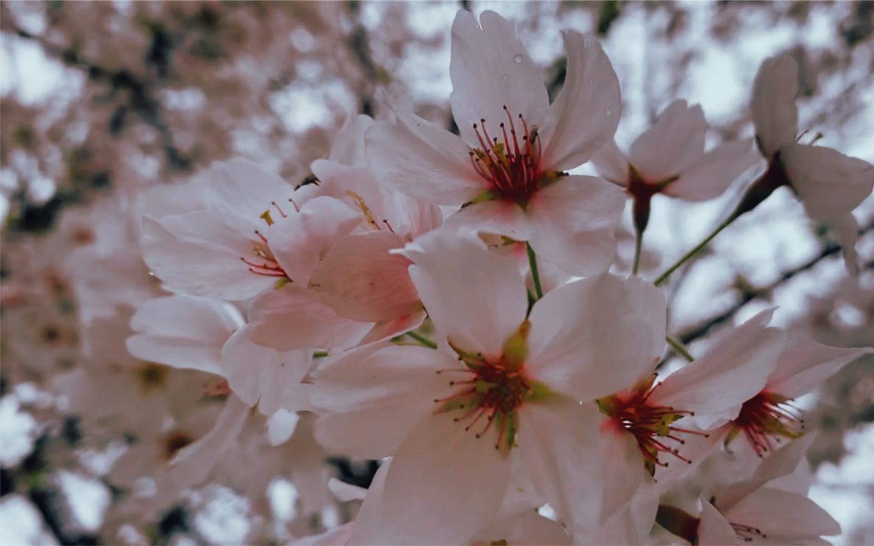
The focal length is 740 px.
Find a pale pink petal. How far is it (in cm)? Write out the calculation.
Pixel: (378, 397)
Edges: (316, 430), (454, 359)
Apparent span = √((454 - 316)² + (430 - 359)²) = 155 px
Physical span ≈ 1.5 cm
Distance from the camera = focal length · physical span / apparent span = 740 · 1.5 / 155 = 7.2 cm
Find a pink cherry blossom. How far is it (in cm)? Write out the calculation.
Pixel: (488, 392)
Edges: (354, 536), (650, 285)
Apparent span = √((650 - 354)² + (536 - 285)²) = 388 px
Physical span ≈ 3.8 cm
Distance from the camera = focal length · physical span / apparent span = 740 · 3.8 / 388 = 7.2 cm
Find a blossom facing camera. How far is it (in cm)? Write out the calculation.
Pixel: (513, 146)
Edges: (450, 73), (613, 230)
Apparent span = √((613 - 450)² + (230 - 73)²) = 226 px
Physical span ≈ 2.4 cm
Distance from the camera = focal length · physical span / apparent span = 740 · 2.4 / 226 = 7.9 cm
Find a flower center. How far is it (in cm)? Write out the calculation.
Pixel: (647, 423)
Edges: (611, 395), (690, 463)
Apparent span = √((690 - 611)² + (463 - 395)²) = 104 px
Physical span ≈ 1.1 cm
Distance from the camera = focal length · physical span / apparent span = 740 · 1.1 / 104 = 7.8 cm
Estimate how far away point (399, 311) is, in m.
0.076
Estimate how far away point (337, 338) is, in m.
0.078
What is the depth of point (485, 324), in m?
0.073
